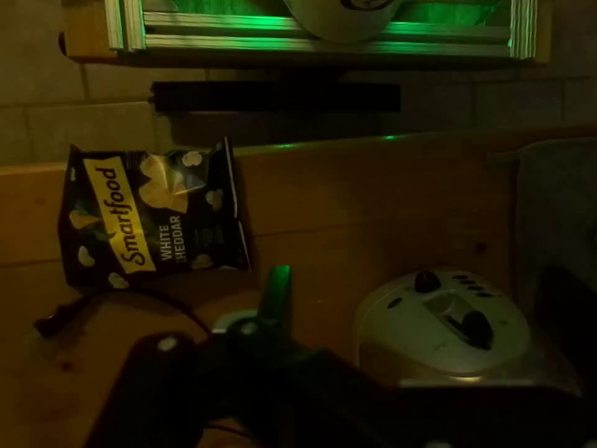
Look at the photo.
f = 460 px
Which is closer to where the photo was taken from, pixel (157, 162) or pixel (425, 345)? Pixel (425, 345)
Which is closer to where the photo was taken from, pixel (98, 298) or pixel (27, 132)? Pixel (98, 298)
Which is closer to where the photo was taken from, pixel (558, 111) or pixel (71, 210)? Pixel (71, 210)
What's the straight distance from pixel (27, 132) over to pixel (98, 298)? Approximately 0.696 m
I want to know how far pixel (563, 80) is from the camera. Approximately 1.208 m
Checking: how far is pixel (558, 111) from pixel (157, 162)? Approximately 1.188 m
